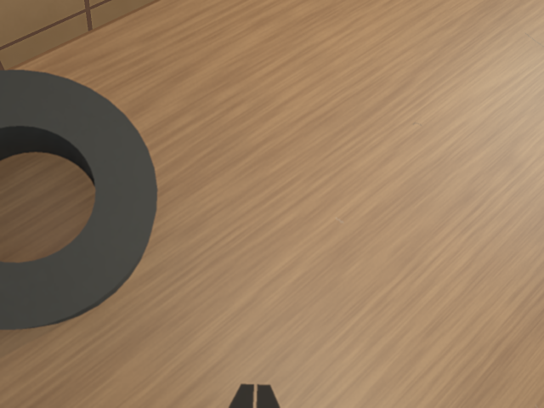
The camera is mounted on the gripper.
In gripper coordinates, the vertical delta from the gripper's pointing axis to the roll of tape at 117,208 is 46 mm up.
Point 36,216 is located 74 mm from the end effector's fingertips.
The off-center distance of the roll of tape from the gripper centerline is 33 mm left.
